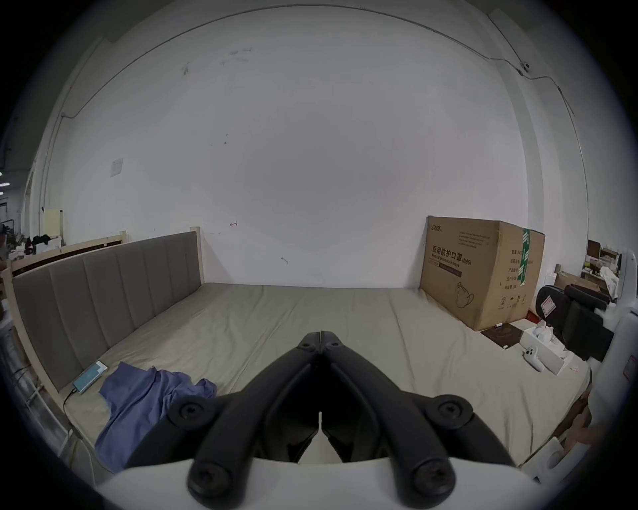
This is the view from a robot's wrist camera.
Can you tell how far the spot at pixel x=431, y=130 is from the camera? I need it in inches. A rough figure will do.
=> 38 inches.
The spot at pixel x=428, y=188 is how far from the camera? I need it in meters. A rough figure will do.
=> Looks like 1.07 meters.
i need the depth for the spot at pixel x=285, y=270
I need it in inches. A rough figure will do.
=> 46 inches.
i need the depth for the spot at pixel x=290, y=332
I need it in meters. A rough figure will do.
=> Roughly 0.68 meters from the viewpoint.
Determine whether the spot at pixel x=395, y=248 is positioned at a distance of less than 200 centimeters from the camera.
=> yes
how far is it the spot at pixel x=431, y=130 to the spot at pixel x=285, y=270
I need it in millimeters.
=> roughly 1390 millimeters
